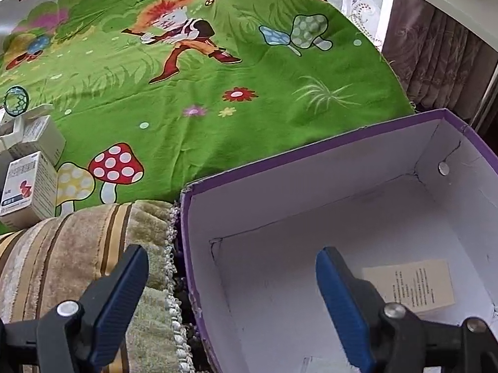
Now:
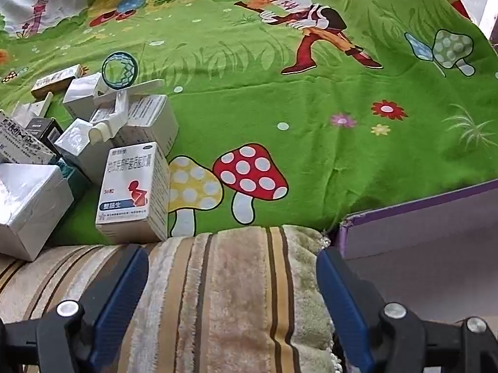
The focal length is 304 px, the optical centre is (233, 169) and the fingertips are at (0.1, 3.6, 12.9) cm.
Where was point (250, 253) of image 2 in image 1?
[95, 216]
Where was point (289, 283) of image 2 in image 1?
[121, 234]
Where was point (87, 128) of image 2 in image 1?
out of view
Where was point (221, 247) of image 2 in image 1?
[75, 215]
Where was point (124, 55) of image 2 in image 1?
[17, 88]
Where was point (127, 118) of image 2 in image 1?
[22, 137]
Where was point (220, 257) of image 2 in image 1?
[72, 221]
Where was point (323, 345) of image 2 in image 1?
[158, 286]
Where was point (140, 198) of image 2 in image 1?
[26, 191]
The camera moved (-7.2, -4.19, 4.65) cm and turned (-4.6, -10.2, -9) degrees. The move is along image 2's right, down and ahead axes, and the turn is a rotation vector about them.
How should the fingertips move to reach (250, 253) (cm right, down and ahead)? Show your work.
Match in image 1: (95, 216)
Lens distortion: too large to triangulate
Estimated depth: about 16.2 cm
Right of the camera: about 0.9 cm
Down from the camera: about 4.7 cm
Offset = (right, down, depth) - fingertips = (0.9, 4.7, 16.2) - (0.1, 3.6, 12.9) = (0.8, 1.1, 3.3) cm
If I closed now, would that point be between the fingertips? no
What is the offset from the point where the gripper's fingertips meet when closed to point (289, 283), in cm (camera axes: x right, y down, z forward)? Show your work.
Match in image 1: (121, 234)
Lens distortion: too large to triangulate
Estimated depth: about 15.0 cm
Right of the camera: about 2.9 cm
Down from the camera: about 6.1 cm
Offset = (right, down, depth) - fingertips = (2.9, 6.1, 15.0) - (0.1, 3.6, 12.9) = (2.8, 2.5, 2.1) cm
If I closed now, would that point be between the fingertips? no
